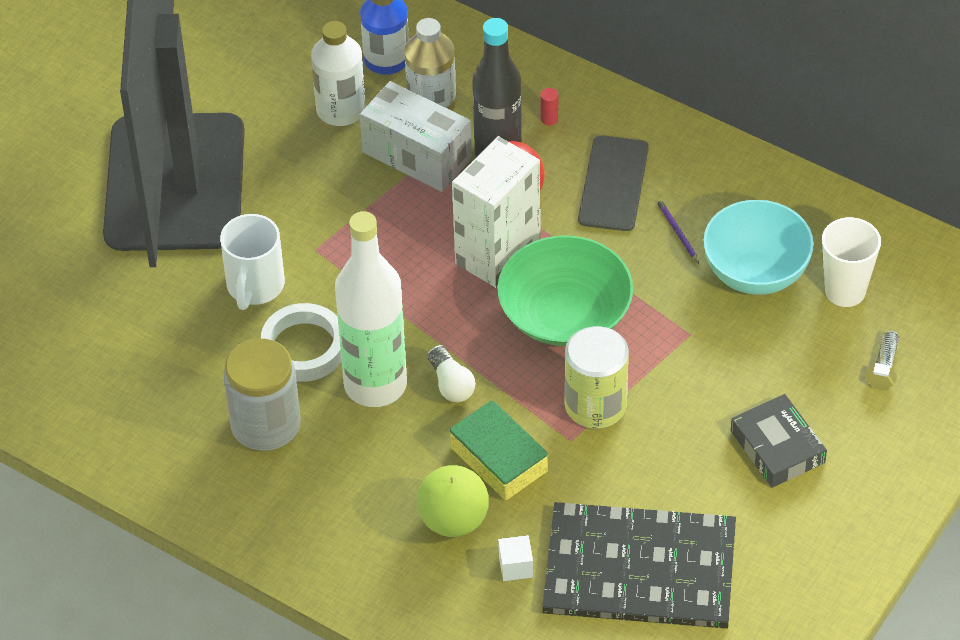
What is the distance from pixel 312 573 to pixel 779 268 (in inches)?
27.90

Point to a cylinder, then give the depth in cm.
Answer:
[549, 106], 389.6 cm

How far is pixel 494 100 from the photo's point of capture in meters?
3.777

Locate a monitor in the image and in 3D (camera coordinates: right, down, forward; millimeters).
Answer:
[188,147], at (-359, -212, 3781)

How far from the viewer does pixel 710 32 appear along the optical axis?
4052 millimetres

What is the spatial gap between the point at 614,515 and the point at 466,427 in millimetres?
204

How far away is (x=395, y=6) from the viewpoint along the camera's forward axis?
12.839 feet

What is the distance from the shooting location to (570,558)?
350.5 cm

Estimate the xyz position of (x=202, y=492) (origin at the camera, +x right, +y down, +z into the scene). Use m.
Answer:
(-0.324, 0.201, 3.587)

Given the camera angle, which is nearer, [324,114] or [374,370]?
[374,370]

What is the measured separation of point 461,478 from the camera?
3501 millimetres

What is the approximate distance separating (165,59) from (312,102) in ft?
1.121

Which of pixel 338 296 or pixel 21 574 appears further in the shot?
pixel 21 574

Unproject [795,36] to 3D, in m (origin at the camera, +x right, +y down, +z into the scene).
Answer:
(0.407, -0.366, 3.961)

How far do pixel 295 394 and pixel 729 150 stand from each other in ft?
2.252

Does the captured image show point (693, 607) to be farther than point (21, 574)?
No

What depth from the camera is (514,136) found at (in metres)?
3.842

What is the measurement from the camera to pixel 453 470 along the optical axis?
3510 millimetres

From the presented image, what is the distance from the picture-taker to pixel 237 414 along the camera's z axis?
3574mm
